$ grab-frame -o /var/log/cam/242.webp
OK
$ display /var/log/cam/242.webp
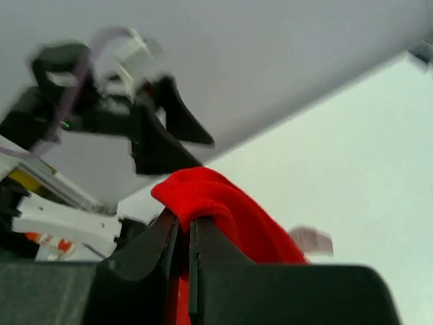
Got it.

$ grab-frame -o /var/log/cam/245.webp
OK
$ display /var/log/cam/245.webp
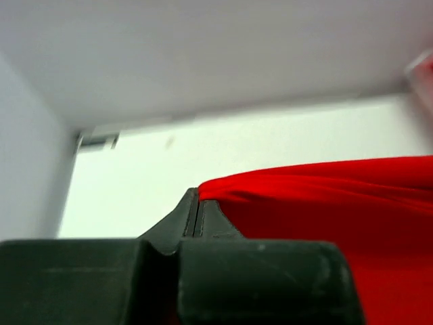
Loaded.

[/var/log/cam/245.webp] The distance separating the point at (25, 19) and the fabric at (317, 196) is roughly 631 millimetres.
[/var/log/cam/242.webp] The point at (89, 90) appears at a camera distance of 395 millimetres.
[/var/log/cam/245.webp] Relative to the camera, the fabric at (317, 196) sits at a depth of 150 millimetres.
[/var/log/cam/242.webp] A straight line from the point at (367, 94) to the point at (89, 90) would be 608 millimetres long.
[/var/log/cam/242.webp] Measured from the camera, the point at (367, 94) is 732 millimetres away.
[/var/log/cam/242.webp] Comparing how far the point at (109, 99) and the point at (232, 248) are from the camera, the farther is the point at (109, 99).
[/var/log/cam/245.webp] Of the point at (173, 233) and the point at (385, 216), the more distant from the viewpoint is the point at (385, 216).
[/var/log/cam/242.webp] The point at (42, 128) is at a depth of 420 millimetres.
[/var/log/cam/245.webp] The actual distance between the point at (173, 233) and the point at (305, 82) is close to 715 millimetres.
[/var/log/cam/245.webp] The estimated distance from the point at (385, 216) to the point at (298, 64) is 574 millimetres.
